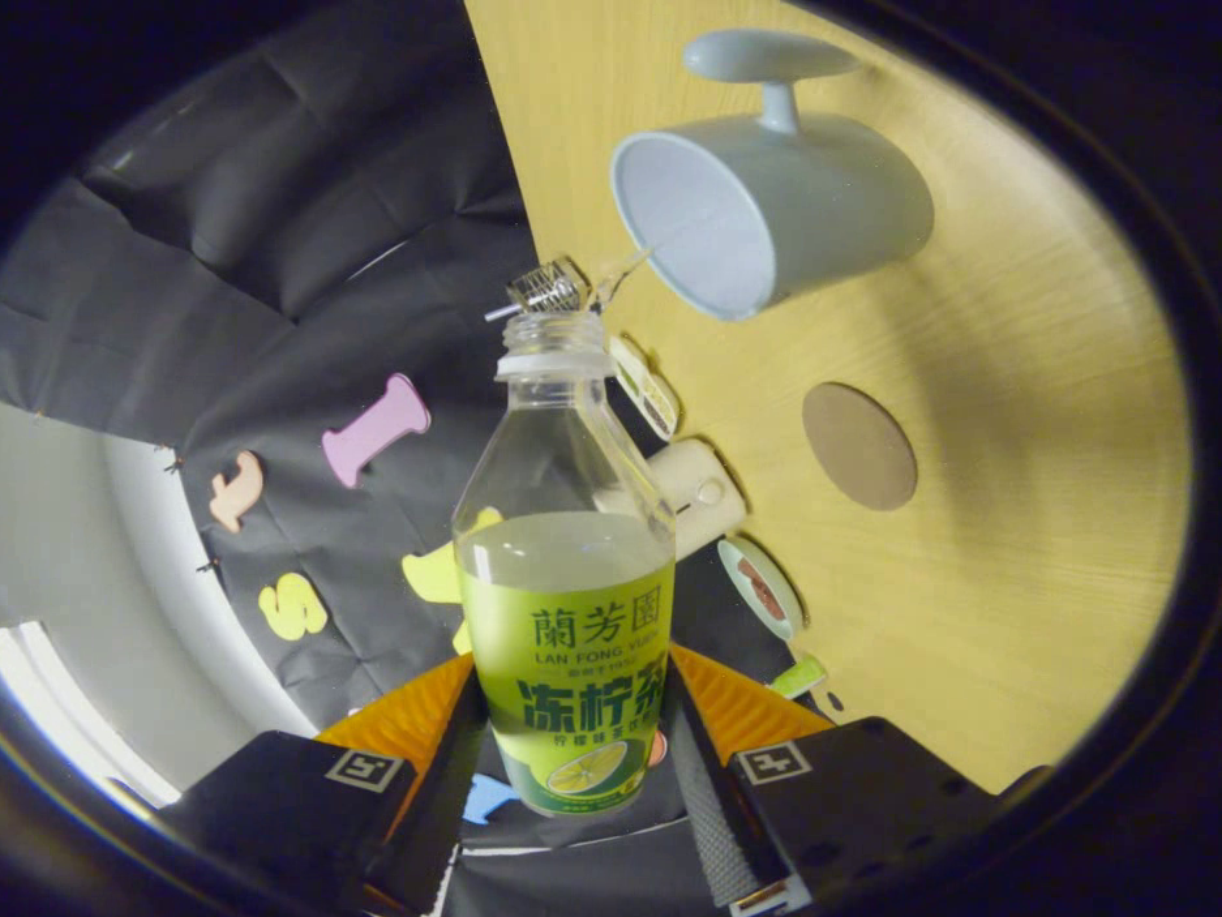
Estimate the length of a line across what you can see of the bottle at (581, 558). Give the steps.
Actual size ≈ 5.7 cm
Opposite edges: (459, 563), (674, 555)
Apparent size = √((674 - 459)² + (563 - 555)²) = 215 px
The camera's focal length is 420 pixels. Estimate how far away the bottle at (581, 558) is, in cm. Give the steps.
Distance from the camera = focal length · actual size / apparent size = 420 · 5.7 / 215 = 11.1 cm
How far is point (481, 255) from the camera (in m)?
0.746
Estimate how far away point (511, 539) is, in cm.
10.1
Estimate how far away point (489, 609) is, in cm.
10.5
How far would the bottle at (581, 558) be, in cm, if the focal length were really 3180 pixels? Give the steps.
Distance from the camera = focal length · actual size / apparent size = 3180 · 5.7 / 215 = 84.3 cm
